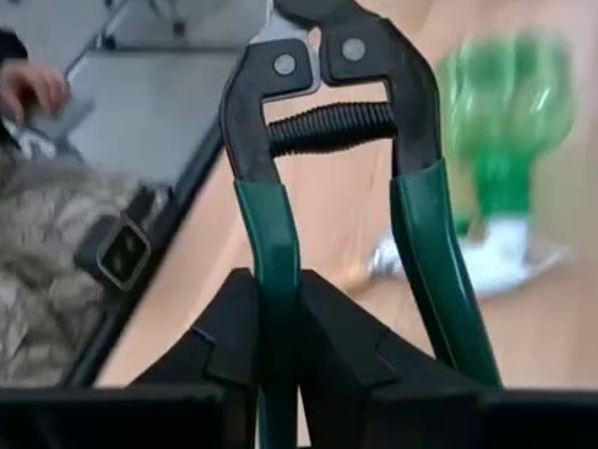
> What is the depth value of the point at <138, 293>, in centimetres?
36.2 centimetres.
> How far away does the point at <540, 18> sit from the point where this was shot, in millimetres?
449 millimetres.
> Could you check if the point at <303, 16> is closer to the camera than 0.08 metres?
No.
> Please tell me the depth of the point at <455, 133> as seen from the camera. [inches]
13.1 inches.
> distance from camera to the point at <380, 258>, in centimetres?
33.3 centimetres.
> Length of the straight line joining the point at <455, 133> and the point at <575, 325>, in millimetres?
136 millimetres.
